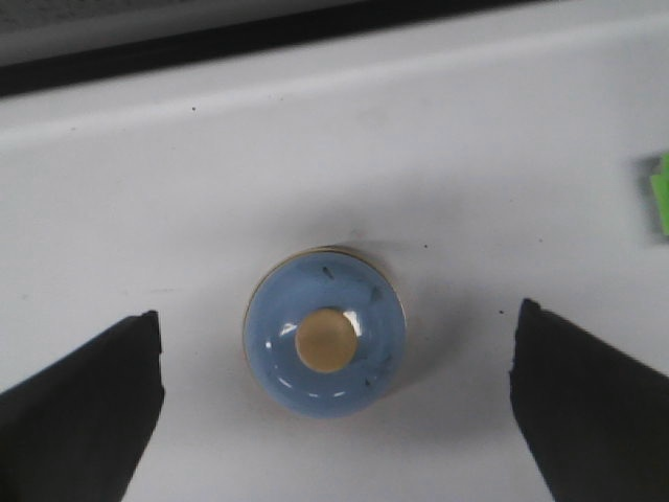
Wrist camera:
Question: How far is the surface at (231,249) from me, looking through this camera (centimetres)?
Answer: around 21.9 cm

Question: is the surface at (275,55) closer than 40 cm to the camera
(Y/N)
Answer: Y

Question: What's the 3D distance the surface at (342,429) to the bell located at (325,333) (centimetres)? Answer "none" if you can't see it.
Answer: around 5.9 cm

